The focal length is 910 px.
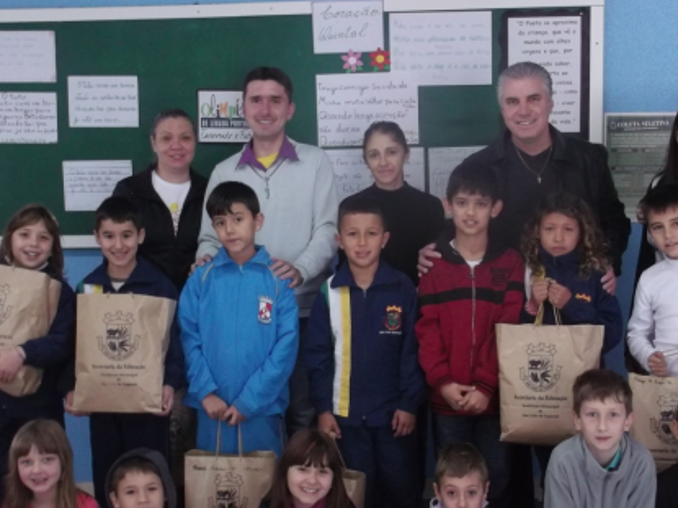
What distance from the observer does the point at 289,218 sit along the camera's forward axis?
3.27m

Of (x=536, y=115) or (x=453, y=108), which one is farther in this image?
(x=453, y=108)

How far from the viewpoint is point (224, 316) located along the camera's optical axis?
2.84 m

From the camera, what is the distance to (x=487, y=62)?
355 cm

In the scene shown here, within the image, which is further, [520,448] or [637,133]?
[637,133]

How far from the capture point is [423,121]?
360 cm

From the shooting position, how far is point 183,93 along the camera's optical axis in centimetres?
367

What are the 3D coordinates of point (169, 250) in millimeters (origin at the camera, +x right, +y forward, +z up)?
(-598, 3251, 10)

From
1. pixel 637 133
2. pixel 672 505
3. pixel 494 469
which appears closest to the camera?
pixel 672 505

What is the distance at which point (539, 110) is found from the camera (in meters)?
3.02

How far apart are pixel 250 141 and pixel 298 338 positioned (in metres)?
0.87

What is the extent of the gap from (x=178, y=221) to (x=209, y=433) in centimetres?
82

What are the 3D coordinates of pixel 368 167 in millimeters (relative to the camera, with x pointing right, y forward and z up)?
(114, 3501, 329)

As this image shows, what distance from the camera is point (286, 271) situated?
2909 millimetres

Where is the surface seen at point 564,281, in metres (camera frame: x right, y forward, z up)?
(0.68, 2.71, -0.08)

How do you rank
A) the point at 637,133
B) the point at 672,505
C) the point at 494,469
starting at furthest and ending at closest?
the point at 637,133, the point at 494,469, the point at 672,505

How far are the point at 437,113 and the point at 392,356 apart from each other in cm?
119

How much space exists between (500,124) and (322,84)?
72 cm

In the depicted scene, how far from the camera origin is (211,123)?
12.0ft

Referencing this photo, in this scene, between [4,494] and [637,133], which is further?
[637,133]

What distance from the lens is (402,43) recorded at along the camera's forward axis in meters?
3.57

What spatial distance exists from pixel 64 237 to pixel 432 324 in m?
1.75

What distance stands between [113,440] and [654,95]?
236cm
